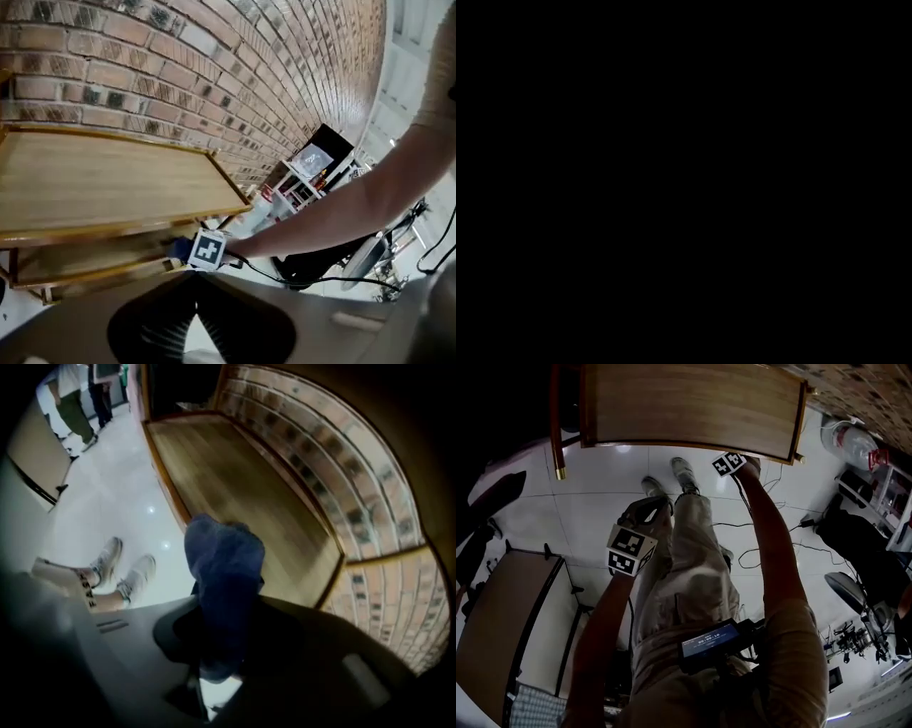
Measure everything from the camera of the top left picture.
depth to pixel [217, 156] (cm) = 78
the shelf seen at [88, 179] depth from viewpoint (cm) = 20
pixel [58, 270] distance from lens (cm) = 18
